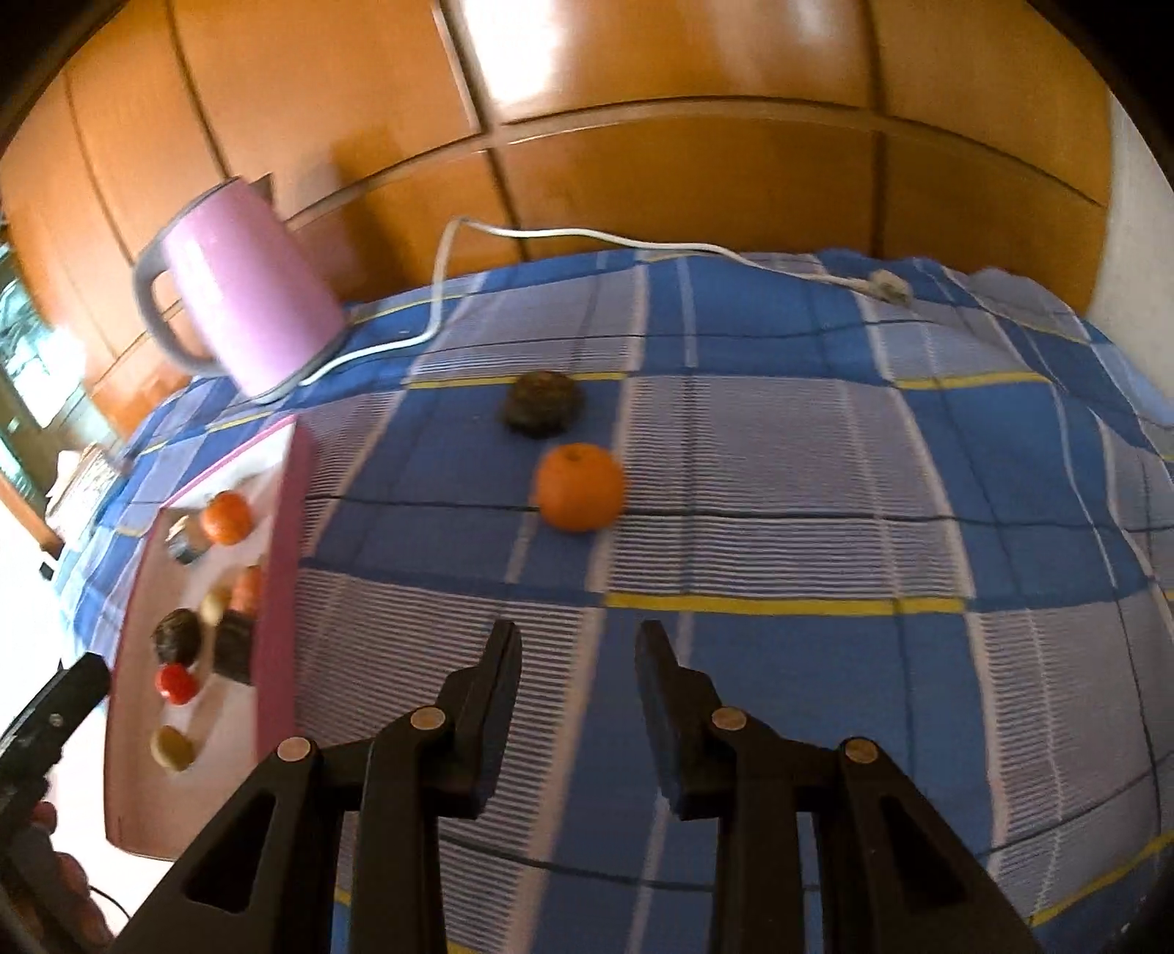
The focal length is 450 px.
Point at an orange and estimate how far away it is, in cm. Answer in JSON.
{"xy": [577, 478], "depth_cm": 19.0}
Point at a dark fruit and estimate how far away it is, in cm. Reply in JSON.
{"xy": [544, 402], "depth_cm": 24.5}
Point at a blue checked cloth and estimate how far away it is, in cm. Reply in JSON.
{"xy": [902, 528], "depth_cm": 17.2}
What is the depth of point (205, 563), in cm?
25.3
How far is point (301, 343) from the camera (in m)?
0.371
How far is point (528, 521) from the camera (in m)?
0.221
